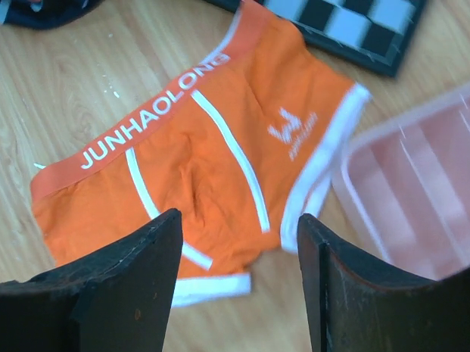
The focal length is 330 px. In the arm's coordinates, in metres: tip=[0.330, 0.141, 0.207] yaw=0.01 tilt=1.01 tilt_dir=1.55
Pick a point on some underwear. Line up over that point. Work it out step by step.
Underwear: at (222, 151)
Spot straight below the gripper: (241, 222)
Error right in the picture: about -0.018 m
Error up in the picture: about 0.072 m
Picture right, in the arm's axes = (cos(yaw), sin(yaw)) = (cos(0.01), sin(0.01)) = (1.000, 0.010)
Picture up, in the arm's axes = (-sin(yaw), cos(yaw)) = (-0.010, 1.000)
Move = error right * picture right + error up * picture up = -0.018 * (1.000, 0.010) + 0.072 * (-0.010, 1.000) = (-0.019, 0.072) m
Target = tip + move = (0.330, 0.141) + (-0.019, 0.072) = (0.311, 0.213) m
Length of the move = sqrt((-0.019)^2 + 0.072^2) = 0.074 m
Lined up before moving (within 0.02 m)? 0.074 >= 0.02, so no
